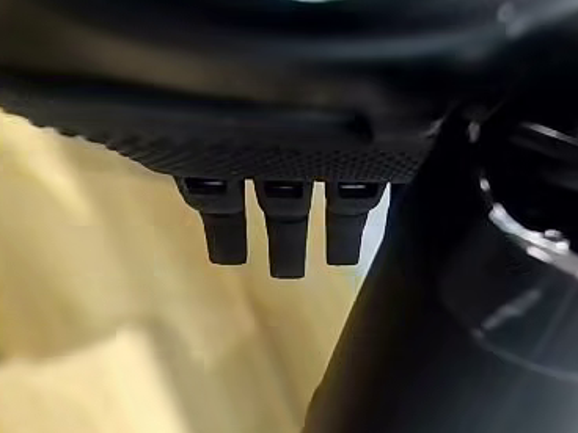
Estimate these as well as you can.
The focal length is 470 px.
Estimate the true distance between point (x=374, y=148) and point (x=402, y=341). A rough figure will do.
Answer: approx. 3 cm
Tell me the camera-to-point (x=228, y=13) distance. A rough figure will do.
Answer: approx. 5 cm
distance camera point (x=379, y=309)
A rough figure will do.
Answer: approx. 6 cm
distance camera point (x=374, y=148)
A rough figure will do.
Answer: approx. 7 cm
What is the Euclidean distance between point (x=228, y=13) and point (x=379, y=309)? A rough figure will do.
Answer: approx. 4 cm
